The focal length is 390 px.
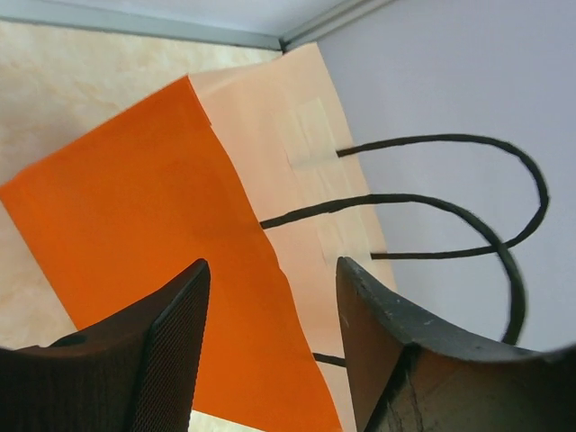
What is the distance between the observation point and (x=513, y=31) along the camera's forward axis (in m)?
0.548

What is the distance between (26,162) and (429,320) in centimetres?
37.5

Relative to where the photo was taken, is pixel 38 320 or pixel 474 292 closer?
pixel 38 320

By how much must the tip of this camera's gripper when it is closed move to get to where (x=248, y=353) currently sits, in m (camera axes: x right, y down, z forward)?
(-0.017, 0.062, 0.080)

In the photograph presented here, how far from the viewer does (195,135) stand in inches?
7.41

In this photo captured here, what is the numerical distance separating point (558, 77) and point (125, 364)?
0.649 meters

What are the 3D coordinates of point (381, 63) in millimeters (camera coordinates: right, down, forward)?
(157, -258, 661)

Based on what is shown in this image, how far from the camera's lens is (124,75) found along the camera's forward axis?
432 mm

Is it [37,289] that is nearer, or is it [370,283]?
[370,283]

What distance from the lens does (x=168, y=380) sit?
0.089 meters

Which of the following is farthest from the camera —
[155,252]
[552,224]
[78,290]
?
[552,224]

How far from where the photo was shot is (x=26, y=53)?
353mm

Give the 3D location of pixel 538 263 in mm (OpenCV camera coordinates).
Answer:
(384, 72, 607)

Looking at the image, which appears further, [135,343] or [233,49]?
[233,49]

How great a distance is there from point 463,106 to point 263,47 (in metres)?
0.336

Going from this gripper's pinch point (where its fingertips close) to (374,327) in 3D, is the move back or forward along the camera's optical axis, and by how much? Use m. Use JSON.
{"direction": "back", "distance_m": 0.058}

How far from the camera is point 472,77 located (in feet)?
1.937

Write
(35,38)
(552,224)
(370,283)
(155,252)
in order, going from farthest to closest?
(552,224)
(35,38)
(155,252)
(370,283)

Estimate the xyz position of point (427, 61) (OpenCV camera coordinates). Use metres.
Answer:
(0.221, -0.244, 0.619)

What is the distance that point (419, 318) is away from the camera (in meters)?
0.089

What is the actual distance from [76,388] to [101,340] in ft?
0.075

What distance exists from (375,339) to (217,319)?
15.3 centimetres

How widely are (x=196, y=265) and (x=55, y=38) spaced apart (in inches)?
14.50

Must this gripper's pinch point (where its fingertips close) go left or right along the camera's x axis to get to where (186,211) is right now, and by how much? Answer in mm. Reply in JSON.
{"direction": "left", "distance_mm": 49}

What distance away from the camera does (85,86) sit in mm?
394

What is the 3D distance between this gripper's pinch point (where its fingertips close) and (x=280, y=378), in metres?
0.109

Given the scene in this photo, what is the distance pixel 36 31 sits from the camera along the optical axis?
0.363m
